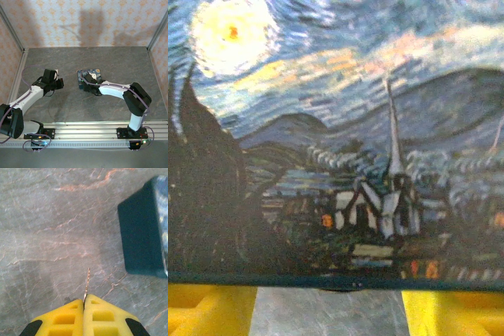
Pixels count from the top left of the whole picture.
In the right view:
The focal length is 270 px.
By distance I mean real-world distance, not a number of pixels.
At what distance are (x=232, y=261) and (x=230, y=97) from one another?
39 millimetres

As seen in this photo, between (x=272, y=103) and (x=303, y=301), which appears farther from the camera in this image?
(x=303, y=301)

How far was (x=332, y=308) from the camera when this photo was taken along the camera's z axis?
130 millimetres

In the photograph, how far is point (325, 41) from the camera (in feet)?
0.20

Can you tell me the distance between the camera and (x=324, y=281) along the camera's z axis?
60 mm

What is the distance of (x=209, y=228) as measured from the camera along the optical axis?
0.06 m

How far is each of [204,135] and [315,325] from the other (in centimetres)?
10.8

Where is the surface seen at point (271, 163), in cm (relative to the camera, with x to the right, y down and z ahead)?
(-1.5, -0.1, 6.2)

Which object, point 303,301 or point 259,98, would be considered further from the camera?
point 303,301

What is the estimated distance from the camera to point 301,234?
2.41 inches

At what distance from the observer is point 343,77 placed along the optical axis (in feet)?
0.20

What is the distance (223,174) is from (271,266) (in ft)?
0.08

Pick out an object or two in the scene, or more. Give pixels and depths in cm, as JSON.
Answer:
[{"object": "box", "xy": [333, 140], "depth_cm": 6.1}]

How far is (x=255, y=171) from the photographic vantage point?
0.06m

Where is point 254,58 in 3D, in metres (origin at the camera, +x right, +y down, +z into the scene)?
(-0.019, -0.026, 0.064)

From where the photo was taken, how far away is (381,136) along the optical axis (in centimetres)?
6.0

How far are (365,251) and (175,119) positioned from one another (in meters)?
0.06
